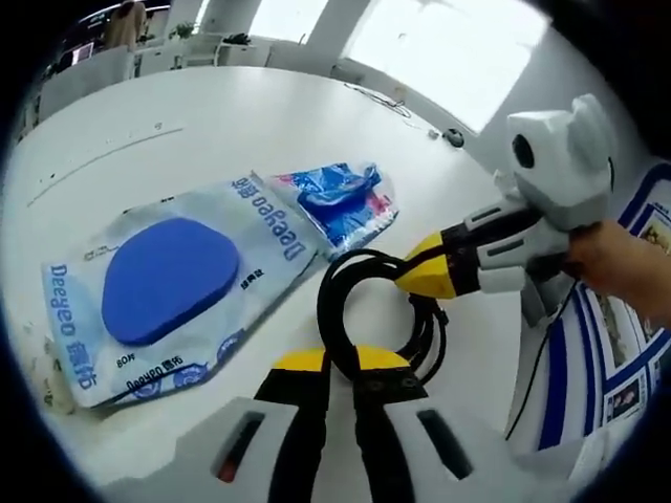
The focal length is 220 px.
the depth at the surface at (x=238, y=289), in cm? 13.1 cm
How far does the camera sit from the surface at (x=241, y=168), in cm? 21.6 cm
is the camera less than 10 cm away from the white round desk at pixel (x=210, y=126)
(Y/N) N
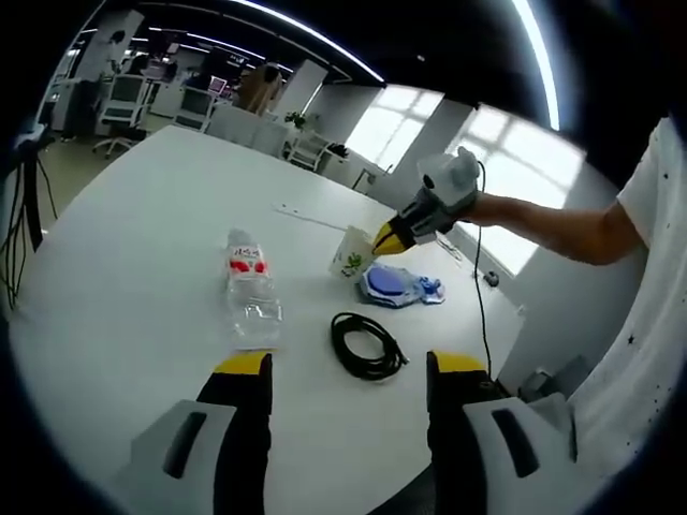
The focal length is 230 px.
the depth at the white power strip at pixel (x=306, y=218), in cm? 58.6 cm
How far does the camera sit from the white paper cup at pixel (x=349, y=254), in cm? 35.5 cm
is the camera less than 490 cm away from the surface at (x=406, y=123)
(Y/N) Y
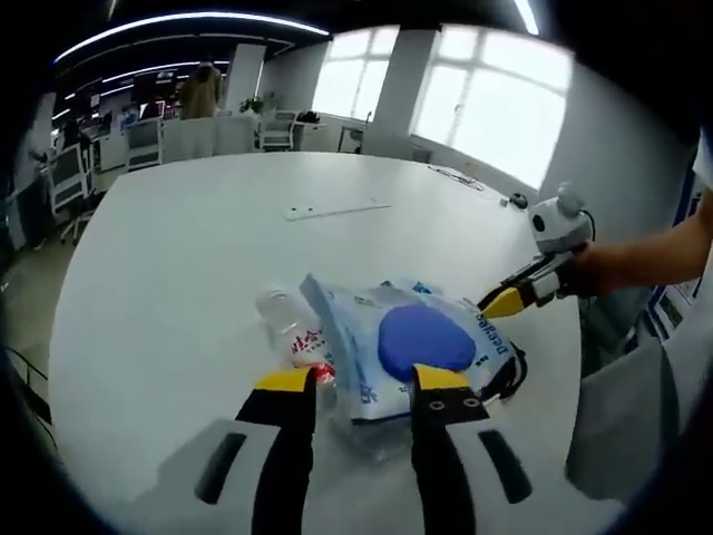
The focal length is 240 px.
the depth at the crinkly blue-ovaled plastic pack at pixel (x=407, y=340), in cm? 17.4 cm
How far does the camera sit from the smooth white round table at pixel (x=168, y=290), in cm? 20.9 cm
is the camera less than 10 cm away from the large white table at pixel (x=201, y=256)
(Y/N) N
